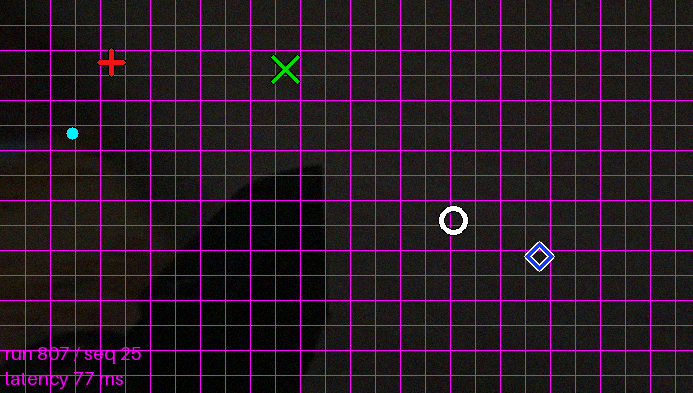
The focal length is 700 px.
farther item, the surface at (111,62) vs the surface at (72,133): the surface at (111,62)
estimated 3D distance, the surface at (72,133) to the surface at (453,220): 3.0 inches
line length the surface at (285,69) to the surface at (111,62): 1.9 inches
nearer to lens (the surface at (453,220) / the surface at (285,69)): the surface at (453,220)
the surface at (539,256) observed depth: 5.4 inches
